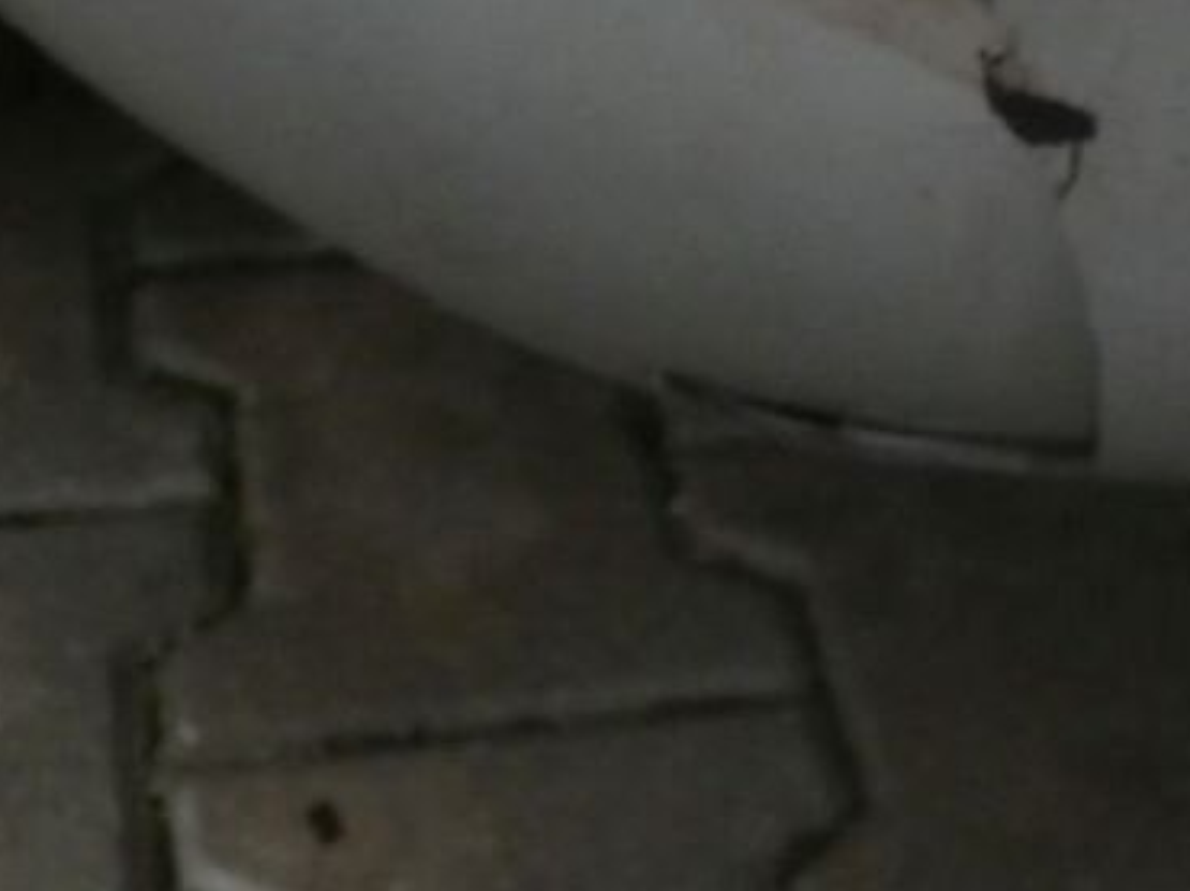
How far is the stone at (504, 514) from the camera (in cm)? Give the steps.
Edges: (167, 664), (796, 664)
True size: about 17.7 cm
Size in pixels = 796 - 167 = 629 px
Focal length: about 3420 px
Distance from the camera = focal length * true size / size in pixels = 3420 * 17.7 / 629 = 96.2 cm
